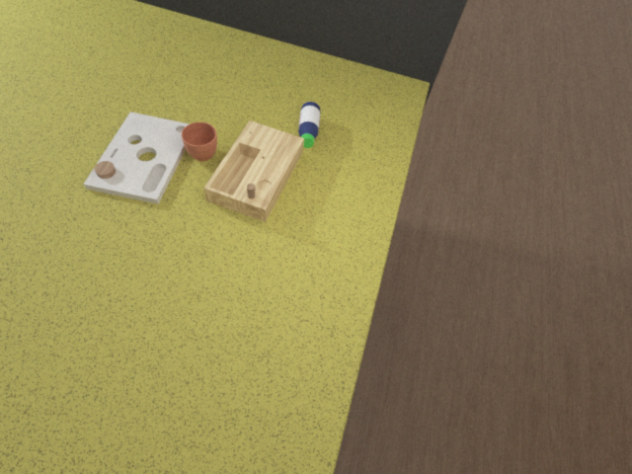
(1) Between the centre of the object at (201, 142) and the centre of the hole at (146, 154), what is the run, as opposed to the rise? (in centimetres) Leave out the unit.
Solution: 11
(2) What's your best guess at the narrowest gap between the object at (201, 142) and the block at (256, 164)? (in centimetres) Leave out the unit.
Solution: 3
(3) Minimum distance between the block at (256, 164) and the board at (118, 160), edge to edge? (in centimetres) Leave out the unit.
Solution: 9
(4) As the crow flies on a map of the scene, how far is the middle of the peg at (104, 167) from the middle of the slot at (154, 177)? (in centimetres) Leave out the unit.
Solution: 9
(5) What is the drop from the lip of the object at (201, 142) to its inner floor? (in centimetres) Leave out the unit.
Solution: 5
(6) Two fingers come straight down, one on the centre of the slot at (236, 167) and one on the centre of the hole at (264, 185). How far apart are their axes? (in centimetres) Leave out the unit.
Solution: 7
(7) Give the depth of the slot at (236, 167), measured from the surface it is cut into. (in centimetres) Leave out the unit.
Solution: 4
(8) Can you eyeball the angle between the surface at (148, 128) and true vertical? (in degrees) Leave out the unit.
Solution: 90
